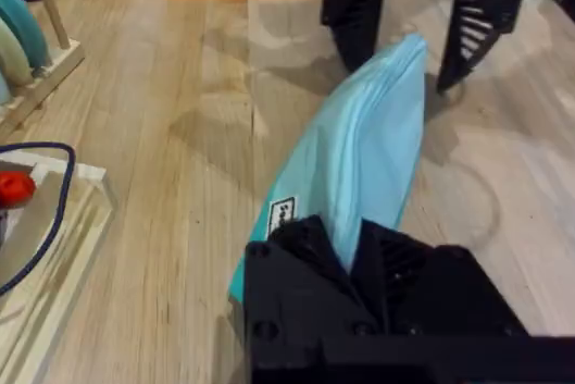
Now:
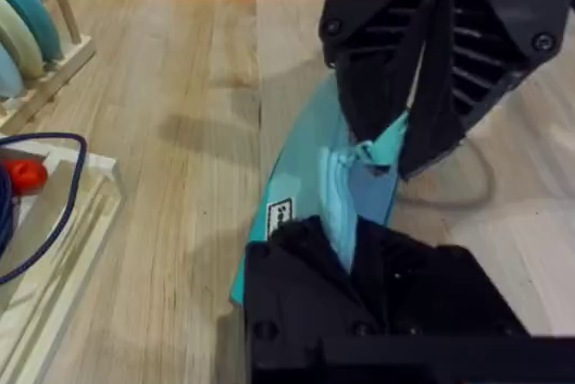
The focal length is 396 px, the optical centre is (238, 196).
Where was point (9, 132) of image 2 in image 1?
out of view
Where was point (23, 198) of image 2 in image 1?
[10, 211]
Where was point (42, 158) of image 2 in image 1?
[30, 169]
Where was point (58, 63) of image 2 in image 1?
[45, 69]
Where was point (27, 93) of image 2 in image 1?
[14, 100]
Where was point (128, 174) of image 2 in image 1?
[119, 183]
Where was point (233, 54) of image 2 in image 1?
[224, 58]
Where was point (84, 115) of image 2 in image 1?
[73, 122]
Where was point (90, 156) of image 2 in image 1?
[79, 166]
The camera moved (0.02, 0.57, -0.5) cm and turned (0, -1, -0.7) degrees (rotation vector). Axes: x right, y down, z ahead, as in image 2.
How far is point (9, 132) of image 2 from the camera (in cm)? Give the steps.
Same point in image 1: out of view, so can't triangulate
Depth ≈ 30.9 cm
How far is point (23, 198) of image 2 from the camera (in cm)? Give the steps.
Same point in image 1: (10, 211)
Lens distortion: small
With the camera's turn undone = (10, 211) rotated by (0, 1, 0.7) degrees = (19, 208)
Shift in y = 208 - 198 = 10 px
Pixels from centre = 208 - 196 = 12 px
Depth = (focal length × move down - pixels from centre × move ahead) / shift = (396 × 0.57 - 12 × (-0.5)) / 10 = (225.72 - (-6)) / 10 = 231.72 / 10 = 23.2 cm
